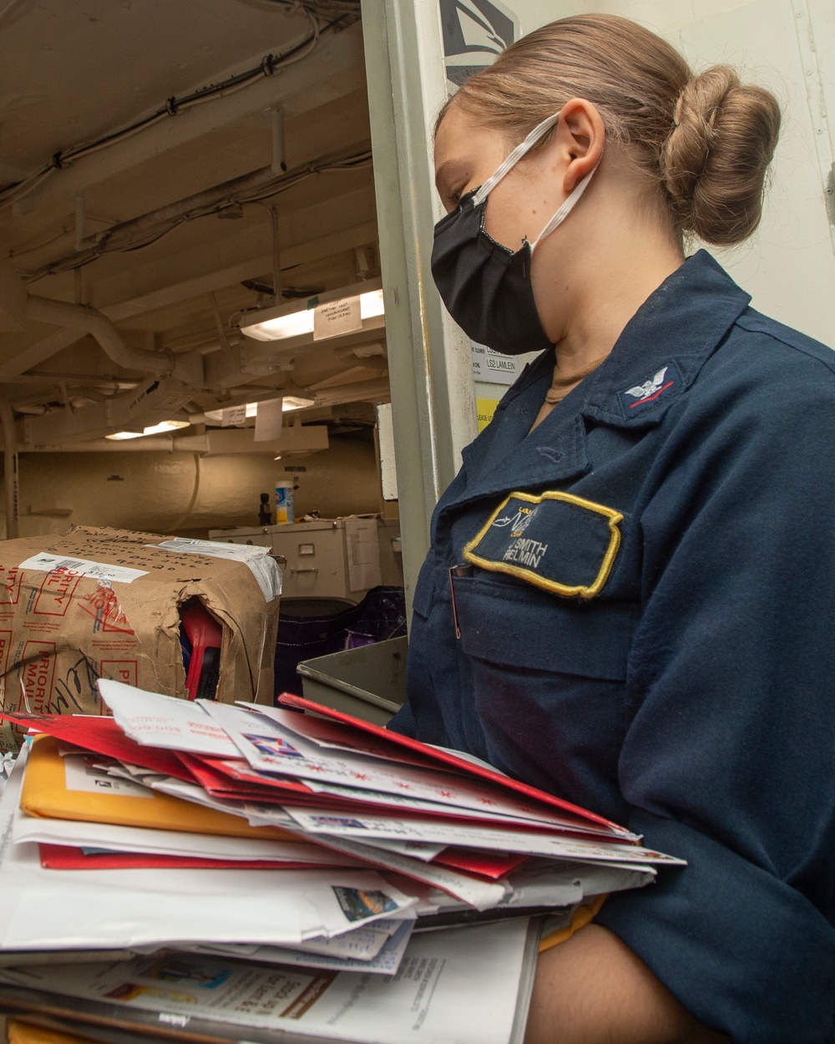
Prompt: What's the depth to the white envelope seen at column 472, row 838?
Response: 18.0 inches

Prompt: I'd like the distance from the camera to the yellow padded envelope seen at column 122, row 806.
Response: 19.0 inches

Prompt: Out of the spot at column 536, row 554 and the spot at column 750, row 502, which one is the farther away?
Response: the spot at column 536, row 554

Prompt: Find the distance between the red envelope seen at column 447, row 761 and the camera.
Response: 20.1 inches

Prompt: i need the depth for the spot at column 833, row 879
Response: 19.2 inches

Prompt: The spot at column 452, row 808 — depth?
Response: 18.6 inches

